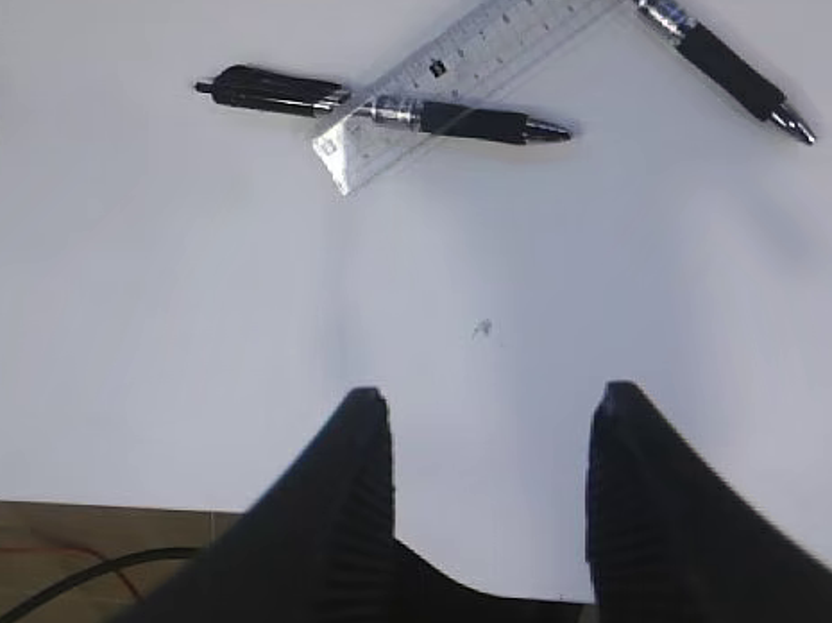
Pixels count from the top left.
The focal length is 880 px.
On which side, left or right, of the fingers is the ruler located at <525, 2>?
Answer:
The answer is right.
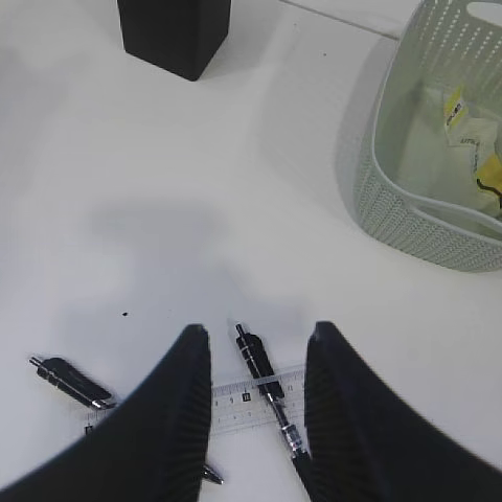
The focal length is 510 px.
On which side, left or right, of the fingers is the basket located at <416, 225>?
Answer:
The answer is right.
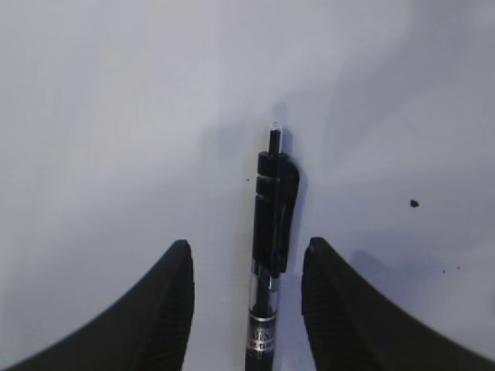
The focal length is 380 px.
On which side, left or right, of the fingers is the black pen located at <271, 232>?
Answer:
The answer is right.
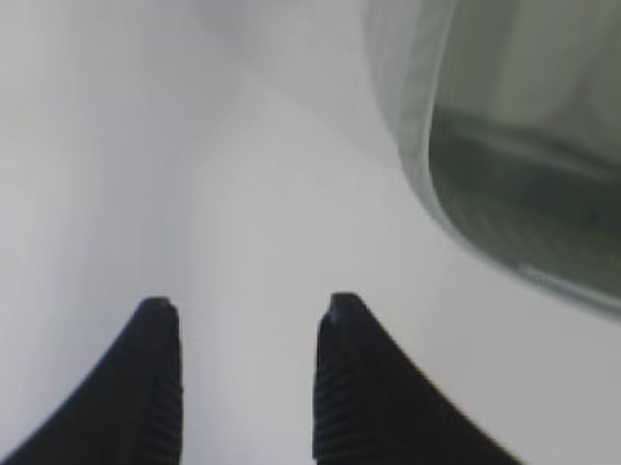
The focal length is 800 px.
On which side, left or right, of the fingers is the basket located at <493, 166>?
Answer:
The answer is right.
